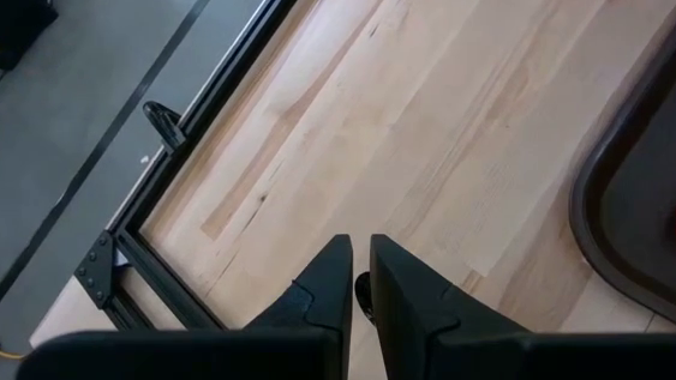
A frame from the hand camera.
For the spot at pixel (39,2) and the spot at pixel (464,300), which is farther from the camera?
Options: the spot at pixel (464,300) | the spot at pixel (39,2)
the spot at pixel (39,2)
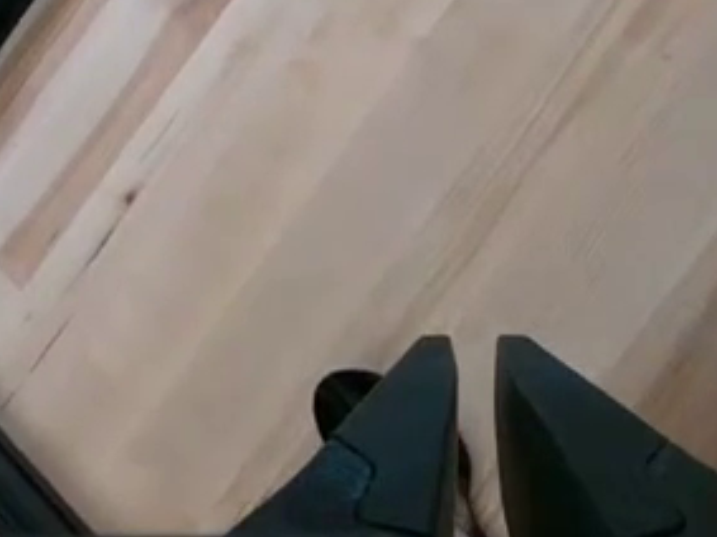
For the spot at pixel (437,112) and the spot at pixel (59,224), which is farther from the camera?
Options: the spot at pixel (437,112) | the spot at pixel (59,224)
the spot at pixel (59,224)
